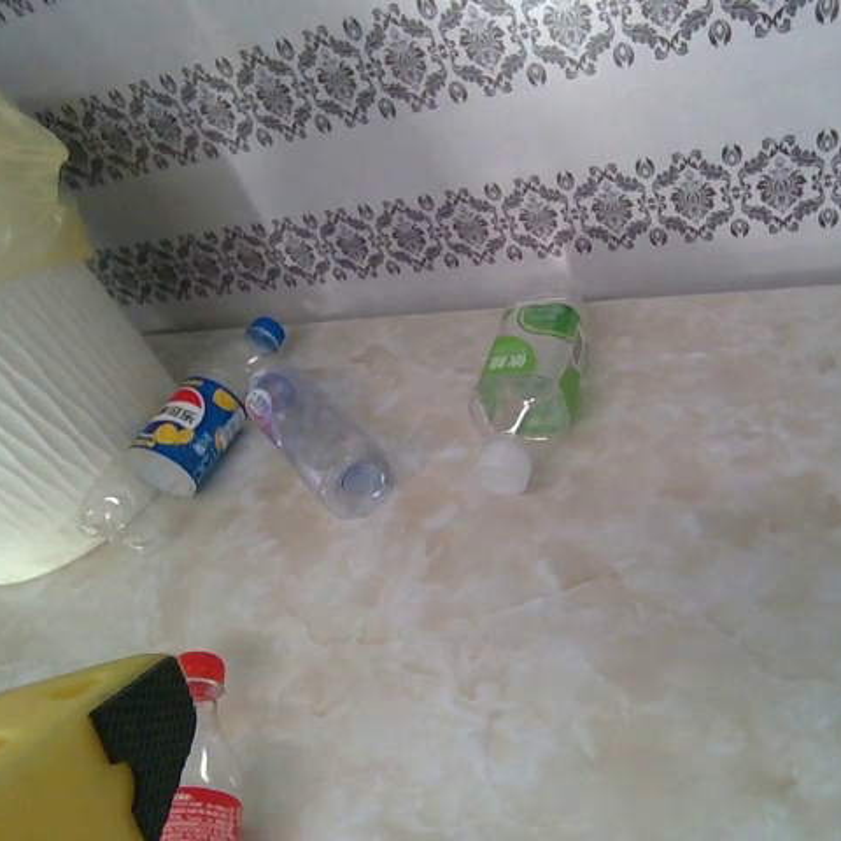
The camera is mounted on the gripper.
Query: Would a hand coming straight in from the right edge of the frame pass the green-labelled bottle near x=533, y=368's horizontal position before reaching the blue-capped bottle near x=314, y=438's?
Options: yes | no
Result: yes
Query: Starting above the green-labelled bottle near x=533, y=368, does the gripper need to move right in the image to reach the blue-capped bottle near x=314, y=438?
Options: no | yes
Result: no
